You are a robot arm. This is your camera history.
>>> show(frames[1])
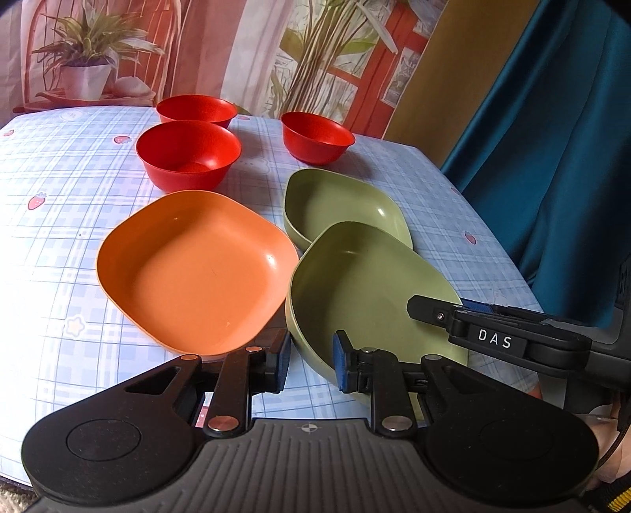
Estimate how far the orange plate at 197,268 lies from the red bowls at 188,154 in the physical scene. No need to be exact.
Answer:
163 millimeters
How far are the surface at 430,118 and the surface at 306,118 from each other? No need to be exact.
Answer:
391 millimeters
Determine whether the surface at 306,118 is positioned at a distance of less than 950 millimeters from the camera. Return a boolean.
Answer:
true
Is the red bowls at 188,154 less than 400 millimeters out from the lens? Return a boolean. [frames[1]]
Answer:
true
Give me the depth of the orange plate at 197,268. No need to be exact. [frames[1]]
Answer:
232 millimeters
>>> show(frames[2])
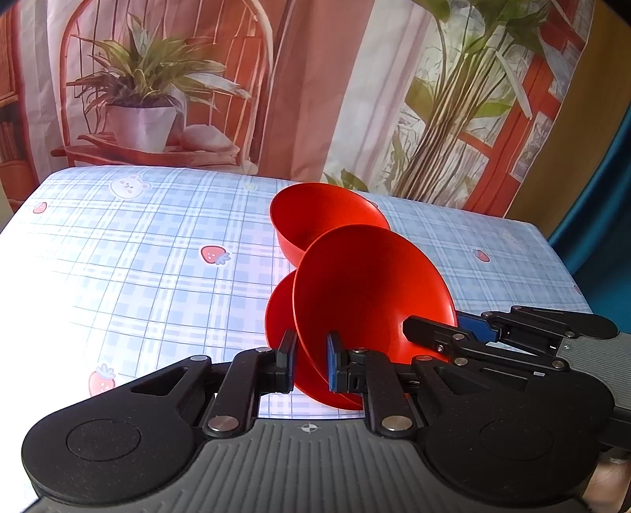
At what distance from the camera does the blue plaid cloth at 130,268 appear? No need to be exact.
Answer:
229 millimeters
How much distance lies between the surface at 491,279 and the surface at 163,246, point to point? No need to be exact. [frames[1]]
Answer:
412 millimeters
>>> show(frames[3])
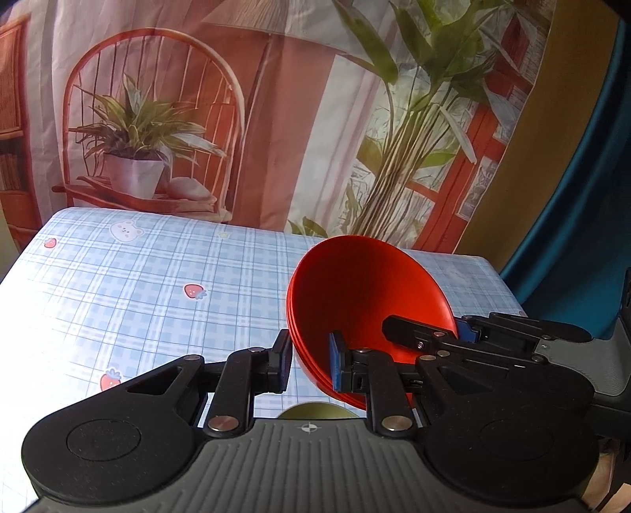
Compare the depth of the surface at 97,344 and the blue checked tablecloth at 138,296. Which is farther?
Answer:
the blue checked tablecloth at 138,296
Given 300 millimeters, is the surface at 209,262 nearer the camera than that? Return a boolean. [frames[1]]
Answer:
true
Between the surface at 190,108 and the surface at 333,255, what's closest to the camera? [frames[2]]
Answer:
the surface at 333,255
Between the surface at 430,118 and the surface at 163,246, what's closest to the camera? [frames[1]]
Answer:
the surface at 163,246
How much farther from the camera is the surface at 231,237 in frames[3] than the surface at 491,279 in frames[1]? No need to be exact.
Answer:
68 millimeters
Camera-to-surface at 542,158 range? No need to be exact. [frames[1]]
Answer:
506 millimeters
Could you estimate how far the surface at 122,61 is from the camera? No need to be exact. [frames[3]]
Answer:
326 millimeters
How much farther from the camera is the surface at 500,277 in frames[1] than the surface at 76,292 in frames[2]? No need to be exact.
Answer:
182 millimeters
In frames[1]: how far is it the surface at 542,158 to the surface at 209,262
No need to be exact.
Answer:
732 millimeters
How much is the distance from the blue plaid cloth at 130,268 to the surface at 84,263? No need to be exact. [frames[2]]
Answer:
54 millimeters
